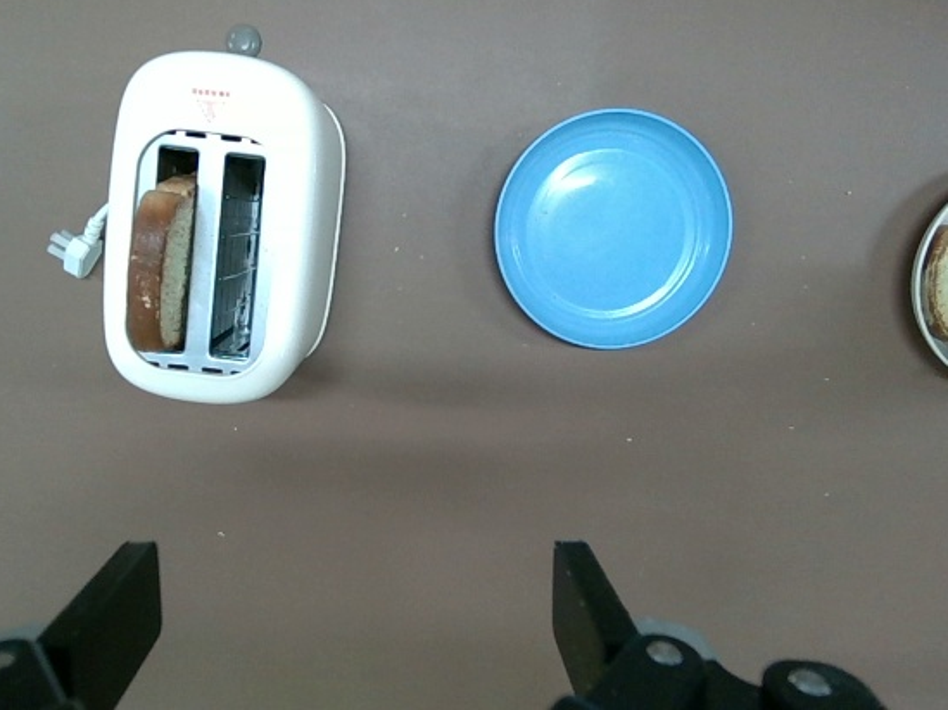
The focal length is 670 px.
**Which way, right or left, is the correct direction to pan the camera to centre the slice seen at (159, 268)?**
Left.

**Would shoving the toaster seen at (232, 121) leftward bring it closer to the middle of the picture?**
No.

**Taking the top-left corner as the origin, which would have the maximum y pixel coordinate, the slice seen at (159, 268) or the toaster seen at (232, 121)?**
The slice.

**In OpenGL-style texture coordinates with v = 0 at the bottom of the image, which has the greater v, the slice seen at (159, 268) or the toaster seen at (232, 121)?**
The toaster.

